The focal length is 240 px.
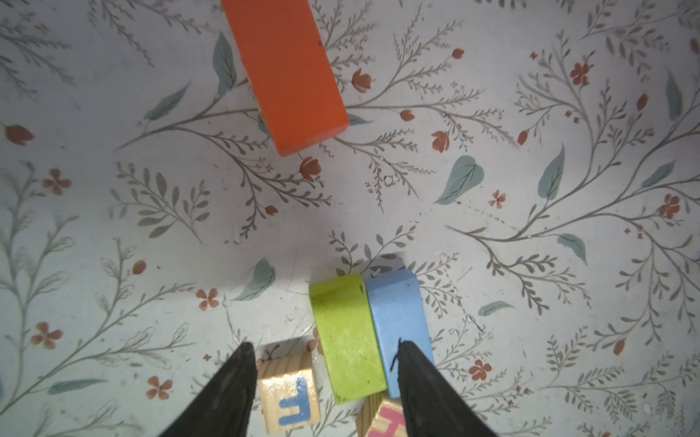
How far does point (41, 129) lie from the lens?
4.84 inches

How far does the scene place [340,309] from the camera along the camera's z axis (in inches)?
5.20

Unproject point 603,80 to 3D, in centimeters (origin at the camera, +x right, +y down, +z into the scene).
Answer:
(17.0, -7.8, 15.3)

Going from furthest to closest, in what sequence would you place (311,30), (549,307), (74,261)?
1. (549,307)
2. (74,261)
3. (311,30)

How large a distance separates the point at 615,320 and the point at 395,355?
0.520 feet

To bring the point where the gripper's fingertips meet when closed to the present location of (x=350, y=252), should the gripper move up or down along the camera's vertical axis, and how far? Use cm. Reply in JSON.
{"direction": "up", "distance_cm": 3.1}

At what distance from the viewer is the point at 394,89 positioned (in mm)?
140

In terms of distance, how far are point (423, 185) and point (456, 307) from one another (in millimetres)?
75

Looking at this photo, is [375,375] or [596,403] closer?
[375,375]

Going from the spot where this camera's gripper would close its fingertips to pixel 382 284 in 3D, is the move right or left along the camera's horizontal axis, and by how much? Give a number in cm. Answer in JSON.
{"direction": "right", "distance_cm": 2.9}

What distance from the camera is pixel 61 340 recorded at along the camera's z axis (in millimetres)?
131

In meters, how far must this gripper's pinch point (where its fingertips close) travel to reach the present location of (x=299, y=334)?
0.06

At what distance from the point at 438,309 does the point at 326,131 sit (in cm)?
12.5

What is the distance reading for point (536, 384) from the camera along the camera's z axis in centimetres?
16.4

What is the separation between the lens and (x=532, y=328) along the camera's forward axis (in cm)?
16.0

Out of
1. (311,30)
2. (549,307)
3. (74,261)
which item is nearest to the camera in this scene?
(311,30)

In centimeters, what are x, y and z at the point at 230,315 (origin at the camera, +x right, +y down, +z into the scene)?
(-5.6, 5.3, 14.0)

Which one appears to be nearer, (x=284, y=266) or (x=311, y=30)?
(x=311, y=30)

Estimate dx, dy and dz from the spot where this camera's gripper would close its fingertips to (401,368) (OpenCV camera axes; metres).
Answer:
(0.028, 0.005, 0.002)

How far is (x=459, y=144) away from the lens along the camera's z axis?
0.15 meters

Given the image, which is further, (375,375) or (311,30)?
(375,375)

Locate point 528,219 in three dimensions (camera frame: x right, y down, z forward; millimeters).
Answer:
(124, 2, 154)

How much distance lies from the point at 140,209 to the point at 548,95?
243 millimetres

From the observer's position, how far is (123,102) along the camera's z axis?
126 mm

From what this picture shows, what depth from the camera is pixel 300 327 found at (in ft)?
0.48

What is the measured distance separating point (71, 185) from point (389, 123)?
170 mm

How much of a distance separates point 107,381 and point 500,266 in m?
0.24
